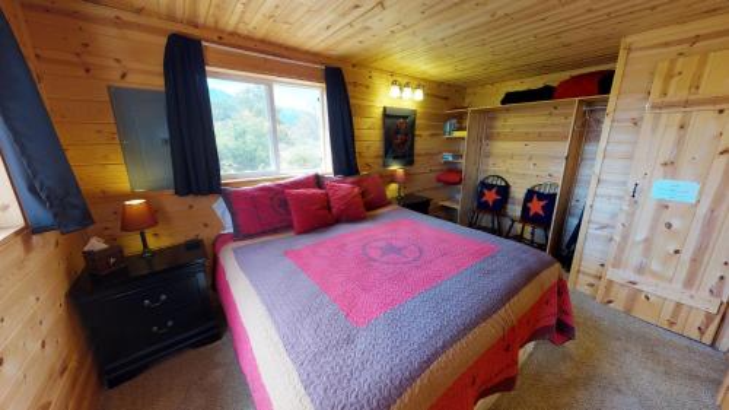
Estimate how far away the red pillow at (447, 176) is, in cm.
362.3
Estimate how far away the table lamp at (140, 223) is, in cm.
159.5
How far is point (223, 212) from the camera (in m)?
2.123
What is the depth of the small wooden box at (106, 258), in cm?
151.4
